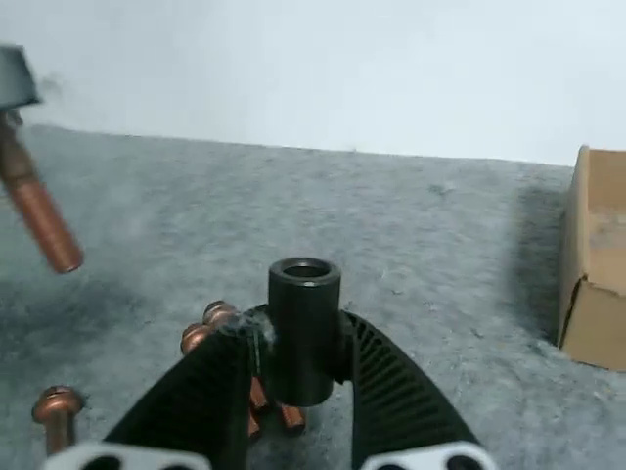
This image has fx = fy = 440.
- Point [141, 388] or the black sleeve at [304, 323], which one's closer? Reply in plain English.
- Comparing how far the black sleeve at [304, 323] and point [141, 388] are from the camera, the nearer is the black sleeve at [304, 323].
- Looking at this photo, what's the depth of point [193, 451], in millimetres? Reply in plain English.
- Seen from the camera, point [193, 451] lies at a depth of 77 millimetres.
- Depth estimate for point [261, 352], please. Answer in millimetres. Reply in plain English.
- The camera is separated from point [261, 352] by 109 millimetres.
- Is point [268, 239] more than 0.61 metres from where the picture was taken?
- no
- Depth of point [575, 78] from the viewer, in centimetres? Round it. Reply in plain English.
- In this image, the depth of point [575, 78] is roughly 38 centimetres.
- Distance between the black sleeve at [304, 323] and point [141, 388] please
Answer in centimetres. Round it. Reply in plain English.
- The distance from the black sleeve at [304, 323] to point [141, 388] is 16 centimetres.
